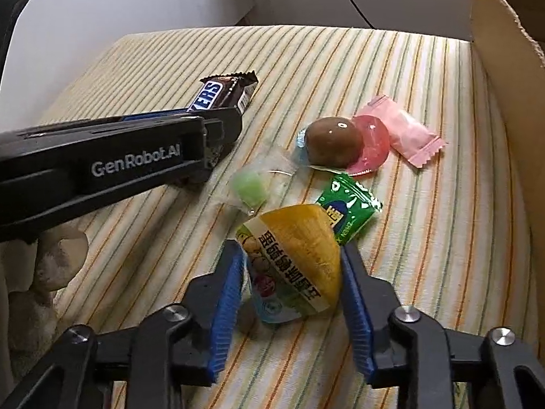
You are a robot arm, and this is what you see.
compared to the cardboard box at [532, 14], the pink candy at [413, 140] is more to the left in this shot.
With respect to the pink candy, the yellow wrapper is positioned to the left in the frame.
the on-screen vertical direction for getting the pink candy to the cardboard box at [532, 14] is up
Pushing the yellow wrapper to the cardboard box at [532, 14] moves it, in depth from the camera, farther
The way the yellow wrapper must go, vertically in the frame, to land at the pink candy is up.
